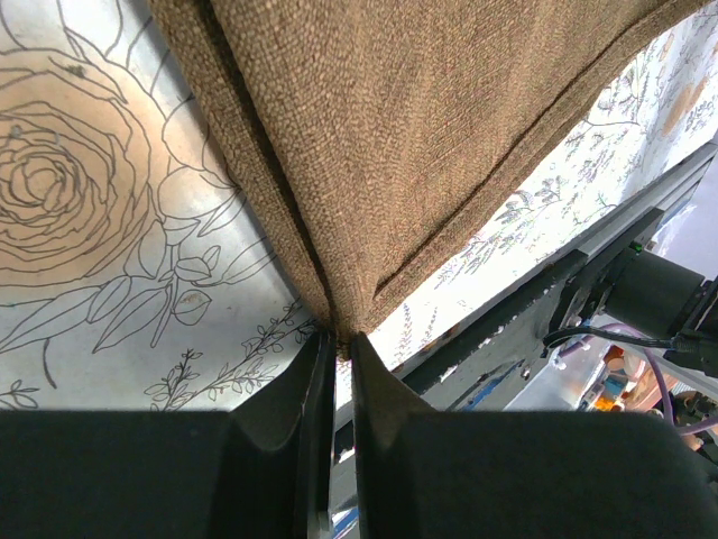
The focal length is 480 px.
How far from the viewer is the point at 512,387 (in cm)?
37.0

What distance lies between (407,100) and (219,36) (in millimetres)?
53

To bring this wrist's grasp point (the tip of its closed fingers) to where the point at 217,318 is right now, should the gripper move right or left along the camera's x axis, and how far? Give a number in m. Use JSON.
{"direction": "left", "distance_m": 0.027}

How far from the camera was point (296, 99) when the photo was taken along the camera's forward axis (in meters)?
0.090

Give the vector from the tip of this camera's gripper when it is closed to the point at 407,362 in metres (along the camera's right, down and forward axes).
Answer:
(0.029, 0.022, 0.073)

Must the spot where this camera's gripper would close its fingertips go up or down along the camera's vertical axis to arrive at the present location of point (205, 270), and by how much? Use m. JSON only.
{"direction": "up", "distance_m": 0.020}

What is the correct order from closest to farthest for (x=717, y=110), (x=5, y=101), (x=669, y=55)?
1. (x=5, y=101)
2. (x=669, y=55)
3. (x=717, y=110)

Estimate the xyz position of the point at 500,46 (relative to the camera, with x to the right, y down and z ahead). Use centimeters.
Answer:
(4.0, -6.3, 13.7)

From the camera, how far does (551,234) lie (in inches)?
10.79

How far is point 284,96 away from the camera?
0.088 m

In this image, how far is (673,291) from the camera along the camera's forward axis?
14.86 inches

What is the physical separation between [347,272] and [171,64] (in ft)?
0.215

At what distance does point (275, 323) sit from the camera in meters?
0.131

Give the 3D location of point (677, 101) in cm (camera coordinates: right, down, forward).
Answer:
(22.0, -11.6, 33.8)

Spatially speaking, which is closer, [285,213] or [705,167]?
[285,213]

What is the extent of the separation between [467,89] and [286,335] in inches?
3.39

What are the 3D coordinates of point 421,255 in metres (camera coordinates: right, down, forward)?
(0.021, -0.005, 0.161)

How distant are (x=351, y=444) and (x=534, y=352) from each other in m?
0.212

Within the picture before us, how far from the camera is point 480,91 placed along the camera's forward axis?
14.2 centimetres

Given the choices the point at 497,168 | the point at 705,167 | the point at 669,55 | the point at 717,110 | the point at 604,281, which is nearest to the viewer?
the point at 497,168

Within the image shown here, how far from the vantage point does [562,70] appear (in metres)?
0.177

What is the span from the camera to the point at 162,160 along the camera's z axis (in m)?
0.085

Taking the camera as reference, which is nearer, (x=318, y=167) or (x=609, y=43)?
(x=318, y=167)

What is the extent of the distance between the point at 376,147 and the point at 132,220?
0.058 metres

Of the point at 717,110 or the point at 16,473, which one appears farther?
the point at 717,110

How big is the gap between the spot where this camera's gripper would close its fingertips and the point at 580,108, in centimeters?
13.9

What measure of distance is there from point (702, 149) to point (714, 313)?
304mm
